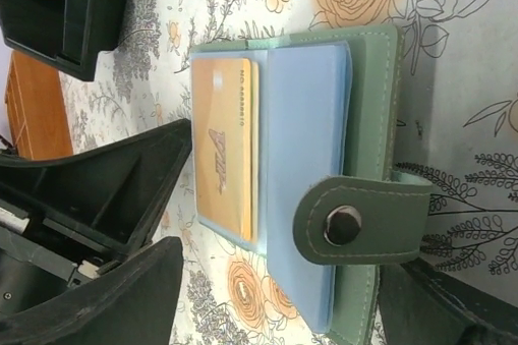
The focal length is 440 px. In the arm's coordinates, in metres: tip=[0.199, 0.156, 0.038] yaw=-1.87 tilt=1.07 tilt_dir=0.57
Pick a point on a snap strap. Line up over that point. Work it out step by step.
Snap strap: pixel (353, 224)
Going straight down, the gripper lands at: (352, 226)
Offset right in the picture ≈ 0.048 m
Offset up in the picture ≈ 0.024 m
Picture right, in the arm's axes = (cos(yaw), sin(yaw)) = (cos(-1.87), sin(-1.87)) = (-0.295, -0.956)
Picture up, in the arm's axes = (-sin(yaw), cos(yaw)) = (0.956, -0.295)
Move = offset right × picture right + offset up × picture up = 0.048 × (-0.295, -0.956) + 0.024 × (0.956, -0.295) = (0.009, -0.053) m
New position = tip + move = (0.199, 0.156) + (0.009, -0.053) = (0.208, 0.103) m
Distance to move = √(0.009² + (-0.053)²) = 0.054 m
Already lined up (within 0.02 m)? 0.054 ≥ 0.02, so no
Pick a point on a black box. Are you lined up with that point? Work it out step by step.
Black box: pixel (89, 5)
Going straight down, the gripper lands at: (352, 226)
Offset right in the picture ≈ -0.216 m
Offset up in the picture ≈ 0.102 m
Picture right, in the arm's axes = (cos(yaw), sin(yaw)) = (cos(-1.87), sin(-1.87)) = (-0.295, -0.956)
Picture up, in the arm's axes = (-sin(yaw), cos(yaw)) = (0.956, -0.295)
Move = offset right × picture right + offset up × picture up = -0.216 × (-0.295, -0.956) + 0.102 × (0.956, -0.295) = (0.161, 0.176) m
New position = tip + move = (0.199, 0.156) + (0.161, 0.176) = (0.360, 0.332) m
Distance to move = √(0.161² + 0.176²) = 0.239 m
Lined up (within 0.02 m)? 0.239 ≥ 0.02, so no
